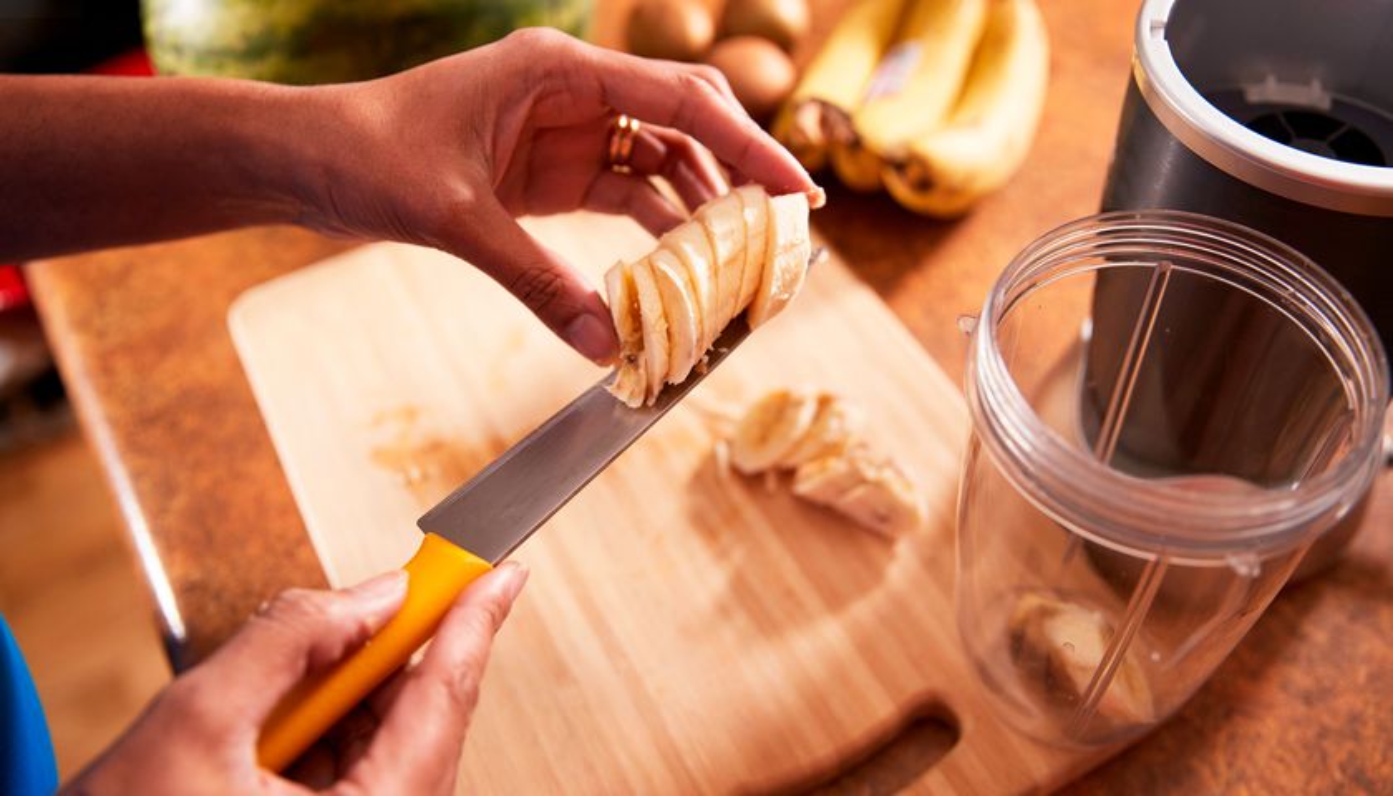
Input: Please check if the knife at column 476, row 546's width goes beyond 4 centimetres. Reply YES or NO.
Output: NO.
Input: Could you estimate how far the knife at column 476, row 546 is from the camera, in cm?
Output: The knife at column 476, row 546 sits about 45.8 centimetres away.
